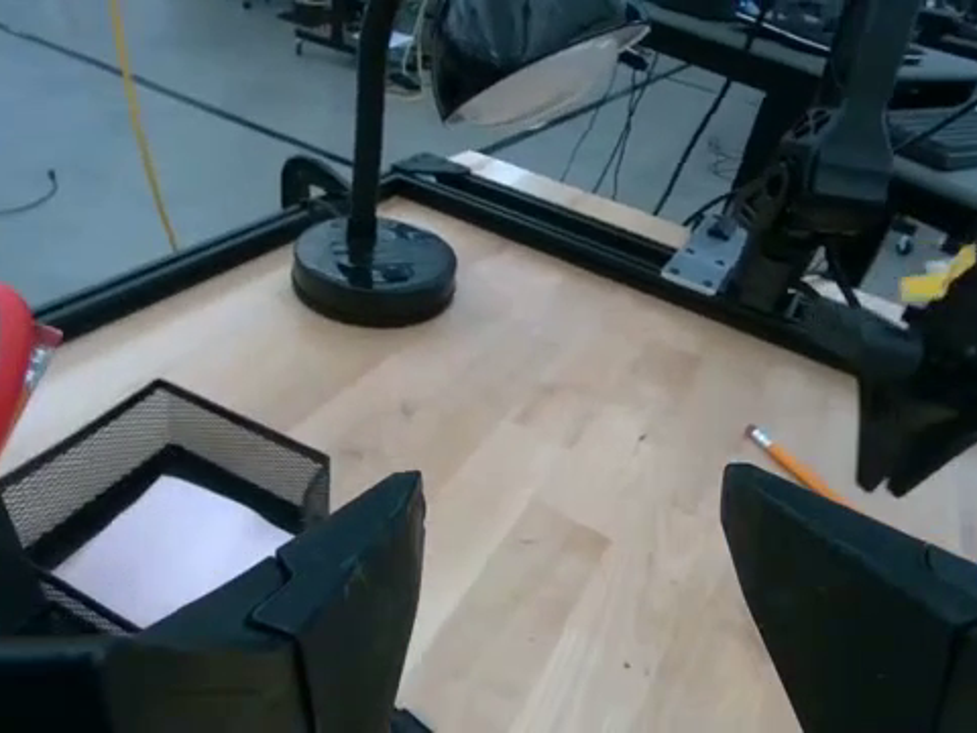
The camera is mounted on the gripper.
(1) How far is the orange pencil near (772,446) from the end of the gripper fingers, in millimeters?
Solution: It's 375 mm.
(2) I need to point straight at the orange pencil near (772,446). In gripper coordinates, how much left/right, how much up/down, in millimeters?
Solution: You'd move 167 mm to the right and 142 mm down.
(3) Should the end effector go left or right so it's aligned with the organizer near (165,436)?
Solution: Left, judging by the image.
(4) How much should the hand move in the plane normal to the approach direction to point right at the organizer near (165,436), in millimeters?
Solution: The in-plane displacement from the gripper axis to the organizer near (165,436) amounts to 188 mm to the left and 91 mm down.
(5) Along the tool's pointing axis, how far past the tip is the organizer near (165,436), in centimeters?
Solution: Estimated 21.1 cm.
